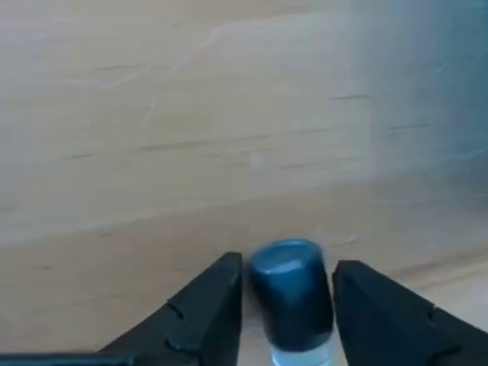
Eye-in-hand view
gripper-frame in-plane gripper move to the small dark bottle near 290,300: 1 millimetre to the left; 4 millimetres down.
the small dark bottle near 290,300 depth from viewpoint: 104 millimetres.
